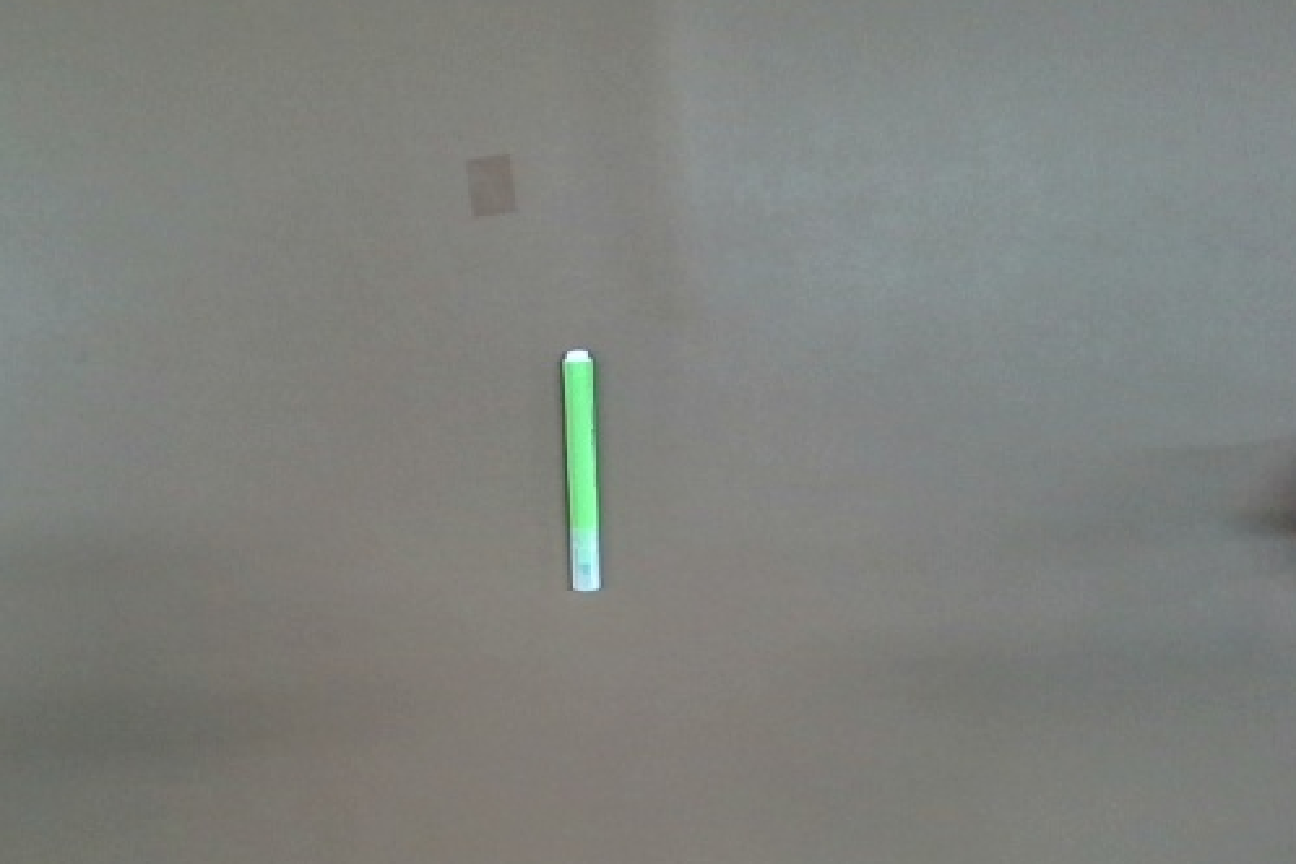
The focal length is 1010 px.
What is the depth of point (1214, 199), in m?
0.55
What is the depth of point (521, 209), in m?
0.53
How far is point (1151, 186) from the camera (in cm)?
54.3
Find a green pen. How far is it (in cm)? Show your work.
Position in the image: (579, 365)
Edge pixels: (577, 349), (585, 589)
Size in pixels = sqrt((585 - 577)**2 + (589 - 349)**2) = 240 px
Actual size ~ 13.3 cm
Depth = focal length * actual size / size in pixels = 1010 * 13.3 / 240 = 56.0 cm
